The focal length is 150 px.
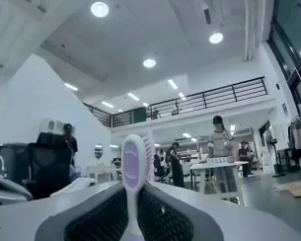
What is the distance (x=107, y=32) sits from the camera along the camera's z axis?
203.59 inches

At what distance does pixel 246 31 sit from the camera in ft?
14.448

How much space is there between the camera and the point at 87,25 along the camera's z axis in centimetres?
467.8

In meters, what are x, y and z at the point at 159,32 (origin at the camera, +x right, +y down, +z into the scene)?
(0.417, -3.491, 5.348)

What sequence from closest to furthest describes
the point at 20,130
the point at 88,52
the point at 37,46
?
the point at 37,46 → the point at 20,130 → the point at 88,52

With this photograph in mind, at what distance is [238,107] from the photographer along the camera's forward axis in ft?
18.174

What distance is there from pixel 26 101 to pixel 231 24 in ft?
22.931

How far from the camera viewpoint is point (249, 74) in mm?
5644

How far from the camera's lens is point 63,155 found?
157.7 cm

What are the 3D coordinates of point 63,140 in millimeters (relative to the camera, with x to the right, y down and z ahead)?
(-1052, 262, 1630)

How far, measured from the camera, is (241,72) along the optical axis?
582.2 centimetres

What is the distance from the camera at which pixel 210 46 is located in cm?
604.5

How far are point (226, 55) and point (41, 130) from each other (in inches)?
294.28

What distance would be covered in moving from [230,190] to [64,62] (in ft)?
26.406

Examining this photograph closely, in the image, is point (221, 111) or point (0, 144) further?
point (221, 111)

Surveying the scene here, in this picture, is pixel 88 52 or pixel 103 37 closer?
pixel 103 37

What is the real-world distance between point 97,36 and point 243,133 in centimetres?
901.9

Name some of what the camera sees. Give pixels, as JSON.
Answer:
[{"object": "lilac toothbrush", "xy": [133, 164]}]
